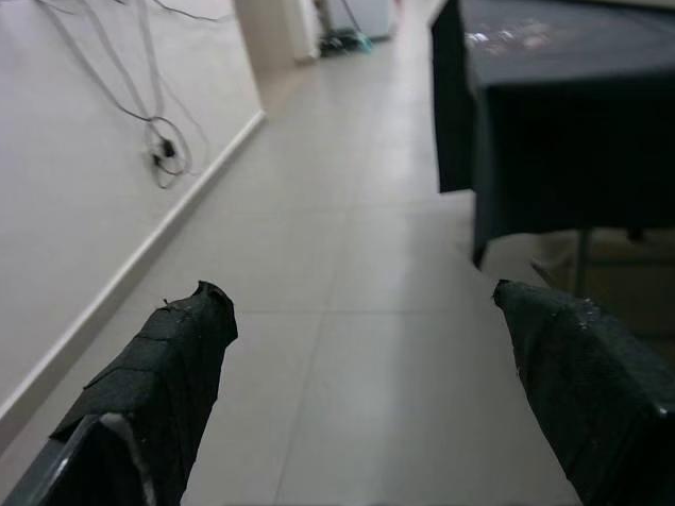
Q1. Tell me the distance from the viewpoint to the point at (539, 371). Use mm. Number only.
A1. 87

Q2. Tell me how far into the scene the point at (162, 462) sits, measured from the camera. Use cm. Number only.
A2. 6.9

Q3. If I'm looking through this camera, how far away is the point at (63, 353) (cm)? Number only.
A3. 114.2

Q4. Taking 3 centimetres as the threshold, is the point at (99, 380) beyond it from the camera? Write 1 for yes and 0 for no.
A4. 1

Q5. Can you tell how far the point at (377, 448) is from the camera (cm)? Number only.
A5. 86.7

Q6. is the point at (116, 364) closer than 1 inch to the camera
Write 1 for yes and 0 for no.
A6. 0

